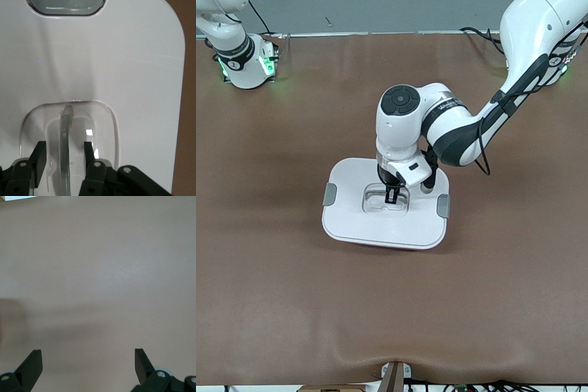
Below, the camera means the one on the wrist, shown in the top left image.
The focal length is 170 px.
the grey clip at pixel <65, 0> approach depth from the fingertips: 5.4 centimeters
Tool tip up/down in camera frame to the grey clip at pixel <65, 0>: Up
